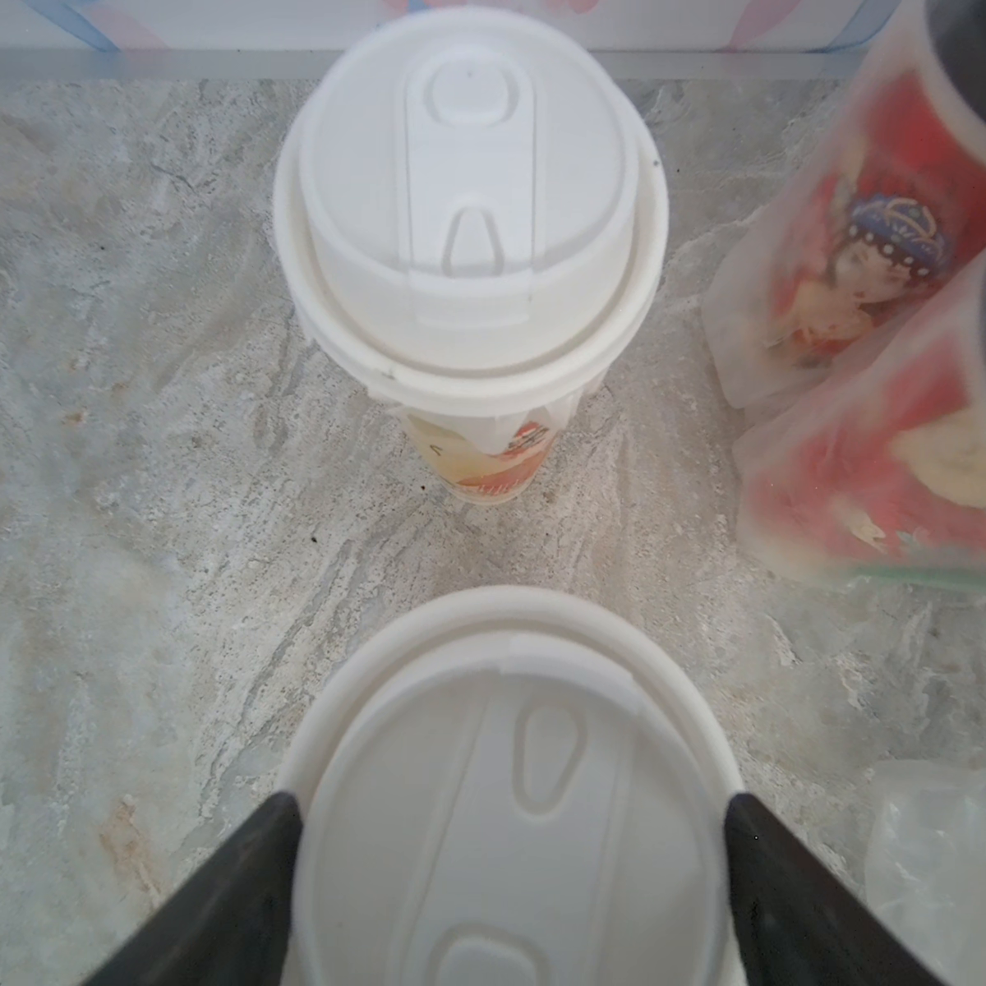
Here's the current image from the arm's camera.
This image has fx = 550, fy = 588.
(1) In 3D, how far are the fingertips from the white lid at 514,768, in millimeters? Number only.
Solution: 11
